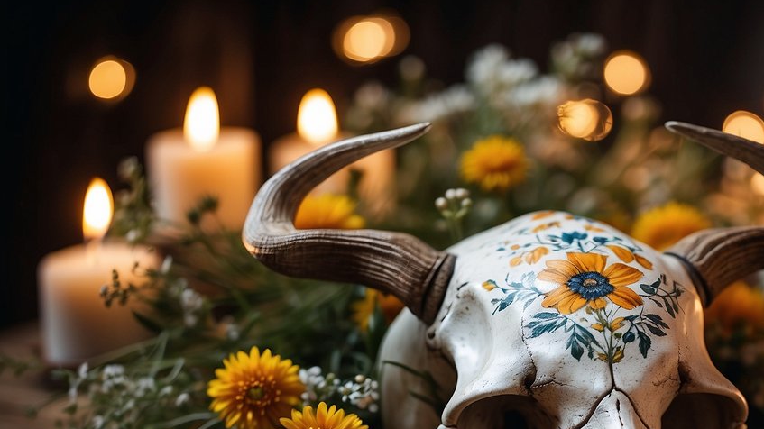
The Euclidean distance from the animal skull at pixel (564, 389) to the skull horn at pixel (345, 246) measures 0.134 meters.
